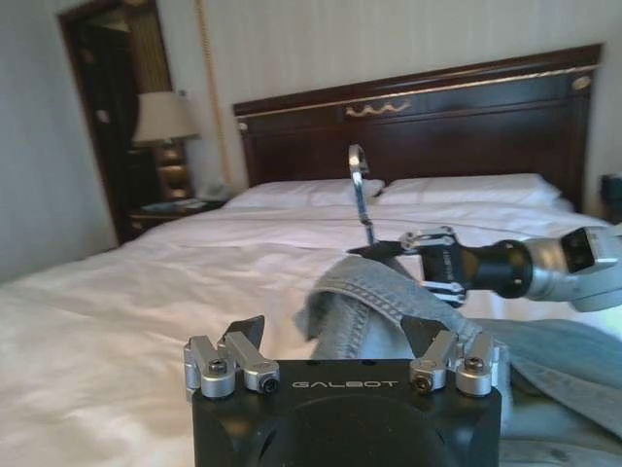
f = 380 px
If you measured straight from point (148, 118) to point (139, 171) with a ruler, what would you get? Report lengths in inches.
Approx. 49.6 in.
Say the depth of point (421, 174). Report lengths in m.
Approx. 2.084 m.
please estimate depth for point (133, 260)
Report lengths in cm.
Approx. 142.0 cm.
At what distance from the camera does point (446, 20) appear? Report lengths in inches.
Approx. 72.5 in.
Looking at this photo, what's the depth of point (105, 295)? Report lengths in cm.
Approx. 107.3 cm.
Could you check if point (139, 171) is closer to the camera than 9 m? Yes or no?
Yes.
